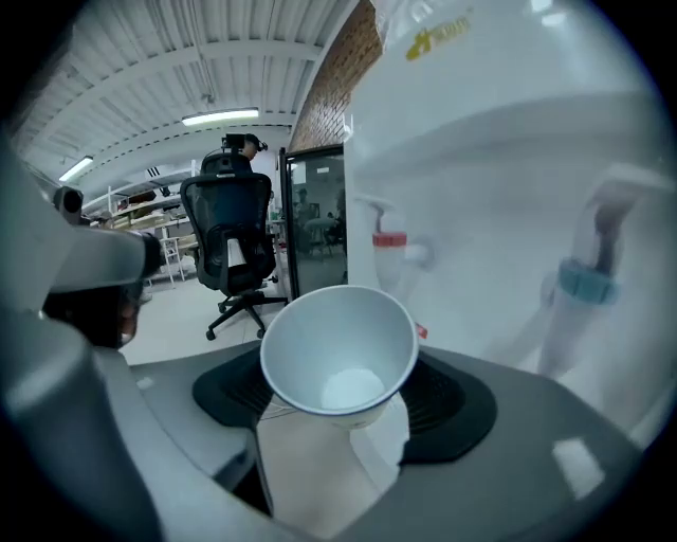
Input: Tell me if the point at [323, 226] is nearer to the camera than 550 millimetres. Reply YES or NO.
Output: NO
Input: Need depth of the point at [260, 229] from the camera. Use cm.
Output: The camera is 92.1 centimetres from the point at [260, 229].
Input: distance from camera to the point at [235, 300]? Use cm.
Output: It's about 111.6 centimetres away.
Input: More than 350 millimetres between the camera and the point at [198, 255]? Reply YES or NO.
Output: YES
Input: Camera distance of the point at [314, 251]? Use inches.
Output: 29.7 inches.
